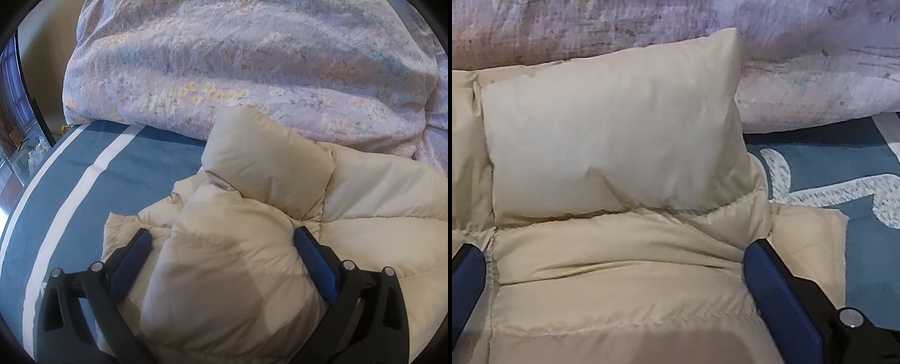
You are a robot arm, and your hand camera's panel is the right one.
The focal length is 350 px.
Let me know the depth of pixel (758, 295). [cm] 10.1 cm
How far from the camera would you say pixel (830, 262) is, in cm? 11.1 cm
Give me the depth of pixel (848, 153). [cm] 16.8 cm
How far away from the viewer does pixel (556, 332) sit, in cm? 8.8 cm
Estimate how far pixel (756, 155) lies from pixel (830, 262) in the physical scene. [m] 0.065 m
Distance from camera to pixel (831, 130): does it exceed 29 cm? No
